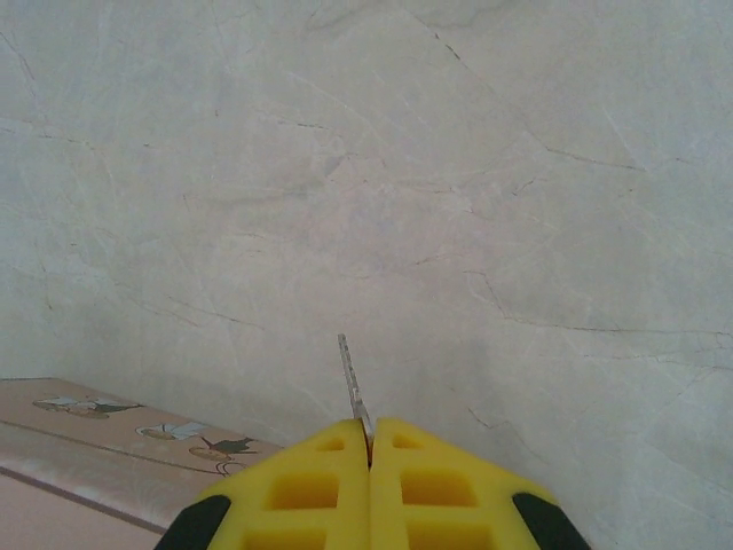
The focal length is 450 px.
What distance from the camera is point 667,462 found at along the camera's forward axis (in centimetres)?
14.8

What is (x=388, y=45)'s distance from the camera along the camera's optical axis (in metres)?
0.20

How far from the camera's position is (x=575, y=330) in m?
0.16

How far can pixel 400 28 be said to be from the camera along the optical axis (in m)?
0.20

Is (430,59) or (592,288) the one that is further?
(430,59)

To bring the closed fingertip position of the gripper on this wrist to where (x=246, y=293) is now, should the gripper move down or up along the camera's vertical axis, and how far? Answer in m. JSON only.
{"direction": "up", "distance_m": 0.028}

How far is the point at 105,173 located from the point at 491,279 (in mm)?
184

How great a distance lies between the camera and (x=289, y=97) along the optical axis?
0.666ft

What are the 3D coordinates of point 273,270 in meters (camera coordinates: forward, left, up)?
(0.188, 0.037, 0.002)

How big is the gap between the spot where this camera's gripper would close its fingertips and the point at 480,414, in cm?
8.2

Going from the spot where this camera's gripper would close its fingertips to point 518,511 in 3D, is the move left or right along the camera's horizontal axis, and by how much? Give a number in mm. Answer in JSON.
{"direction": "right", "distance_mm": 19}

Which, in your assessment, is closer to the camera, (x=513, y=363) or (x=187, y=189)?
(x=513, y=363)

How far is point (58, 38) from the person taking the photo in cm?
23.7

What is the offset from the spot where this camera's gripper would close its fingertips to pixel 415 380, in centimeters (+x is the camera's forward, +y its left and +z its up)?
(7.6, -1.9, -0.4)

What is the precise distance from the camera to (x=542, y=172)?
175 millimetres

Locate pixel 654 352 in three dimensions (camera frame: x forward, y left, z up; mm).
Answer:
(155, -102, -26)

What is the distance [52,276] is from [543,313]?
0.22 metres

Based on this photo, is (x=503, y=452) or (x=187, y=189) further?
(x=187, y=189)

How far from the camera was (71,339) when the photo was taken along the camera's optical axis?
200mm

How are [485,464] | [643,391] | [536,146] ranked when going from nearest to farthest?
[485,464] < [643,391] < [536,146]

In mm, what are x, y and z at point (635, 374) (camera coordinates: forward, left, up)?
(155, -95, -34)

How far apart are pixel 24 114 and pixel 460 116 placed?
0.22 m

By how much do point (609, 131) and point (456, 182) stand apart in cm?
6.2

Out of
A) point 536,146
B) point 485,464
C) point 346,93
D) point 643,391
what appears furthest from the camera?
point 346,93

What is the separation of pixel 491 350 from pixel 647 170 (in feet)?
0.29

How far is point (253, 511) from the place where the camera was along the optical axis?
2.40 inches

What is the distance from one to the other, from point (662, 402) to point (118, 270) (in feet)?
0.73
